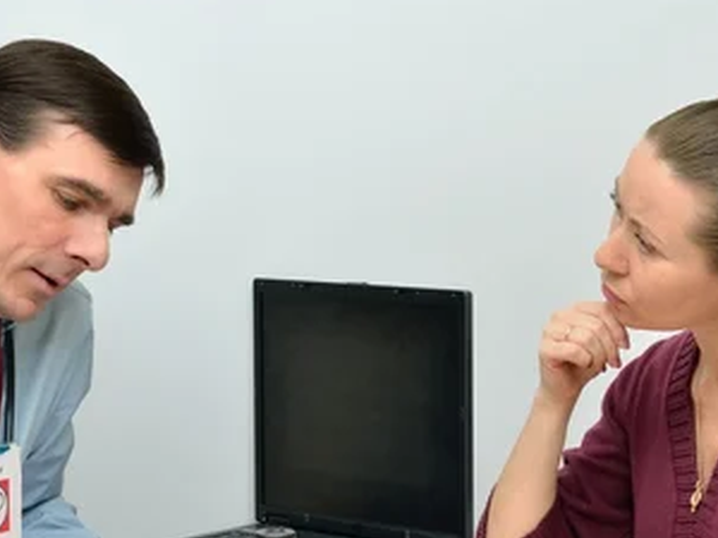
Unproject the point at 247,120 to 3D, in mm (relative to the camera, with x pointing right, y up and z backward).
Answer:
(-178, 236, -2740)

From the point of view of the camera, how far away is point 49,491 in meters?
2.21

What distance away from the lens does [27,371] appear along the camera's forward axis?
2.09 meters

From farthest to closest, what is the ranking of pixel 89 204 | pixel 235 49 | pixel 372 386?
pixel 235 49, pixel 372 386, pixel 89 204

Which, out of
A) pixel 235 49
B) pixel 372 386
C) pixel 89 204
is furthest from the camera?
pixel 235 49

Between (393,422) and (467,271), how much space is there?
1.80 ft

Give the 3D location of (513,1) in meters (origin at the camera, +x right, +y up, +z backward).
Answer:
(0.24, 0.42, -2.75)

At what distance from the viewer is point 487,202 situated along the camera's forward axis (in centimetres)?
278

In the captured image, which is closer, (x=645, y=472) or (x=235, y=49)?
(x=645, y=472)

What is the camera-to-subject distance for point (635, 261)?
6.48 ft

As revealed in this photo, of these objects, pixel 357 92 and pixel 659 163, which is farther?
pixel 357 92

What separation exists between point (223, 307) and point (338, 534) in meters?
0.55

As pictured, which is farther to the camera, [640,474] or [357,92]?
[357,92]

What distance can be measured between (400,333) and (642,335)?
26.2 inches

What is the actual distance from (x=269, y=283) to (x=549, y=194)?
22.8 inches

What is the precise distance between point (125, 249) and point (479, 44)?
65 cm

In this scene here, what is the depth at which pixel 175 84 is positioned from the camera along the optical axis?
2.72 meters

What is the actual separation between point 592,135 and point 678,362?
2.40ft

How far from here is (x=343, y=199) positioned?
109 inches

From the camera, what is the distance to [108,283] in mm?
2736

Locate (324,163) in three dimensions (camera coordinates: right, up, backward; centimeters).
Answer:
(-6, 17, -276)

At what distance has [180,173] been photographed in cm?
274

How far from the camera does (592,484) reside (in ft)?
7.10
